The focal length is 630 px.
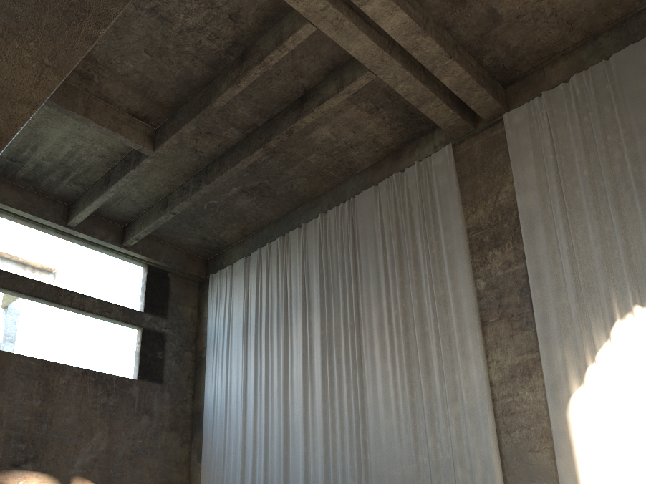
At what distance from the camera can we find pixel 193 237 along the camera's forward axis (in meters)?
16.5

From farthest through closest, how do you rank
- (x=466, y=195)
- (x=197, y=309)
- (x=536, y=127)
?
(x=197, y=309) > (x=466, y=195) > (x=536, y=127)

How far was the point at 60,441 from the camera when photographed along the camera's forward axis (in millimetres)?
12982

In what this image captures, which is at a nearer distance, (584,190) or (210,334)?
(584,190)

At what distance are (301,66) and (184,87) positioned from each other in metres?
2.18

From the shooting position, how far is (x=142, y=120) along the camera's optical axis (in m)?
12.6

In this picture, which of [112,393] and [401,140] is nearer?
[401,140]

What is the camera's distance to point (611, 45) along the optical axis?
10858 millimetres

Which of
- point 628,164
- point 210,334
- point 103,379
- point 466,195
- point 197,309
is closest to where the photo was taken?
point 628,164

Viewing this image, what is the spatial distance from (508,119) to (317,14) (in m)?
3.95

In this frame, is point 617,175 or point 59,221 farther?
point 59,221

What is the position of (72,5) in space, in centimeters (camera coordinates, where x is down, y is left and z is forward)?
(-123, 132, 350)

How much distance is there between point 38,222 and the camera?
14.3 m

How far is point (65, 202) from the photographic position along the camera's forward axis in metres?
15.0

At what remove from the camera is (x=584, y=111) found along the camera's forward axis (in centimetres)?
1055

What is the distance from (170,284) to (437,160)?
8.05 meters

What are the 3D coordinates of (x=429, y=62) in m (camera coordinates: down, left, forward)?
(-2.89, -1.74, 10.78)

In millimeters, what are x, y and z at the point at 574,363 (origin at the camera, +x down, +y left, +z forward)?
(1783, -3709, 9139)

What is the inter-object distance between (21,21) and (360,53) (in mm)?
7558

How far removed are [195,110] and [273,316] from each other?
16.3ft

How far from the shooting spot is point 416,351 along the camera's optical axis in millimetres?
11235

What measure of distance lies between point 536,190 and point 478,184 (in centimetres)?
134

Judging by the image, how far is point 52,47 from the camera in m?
3.74
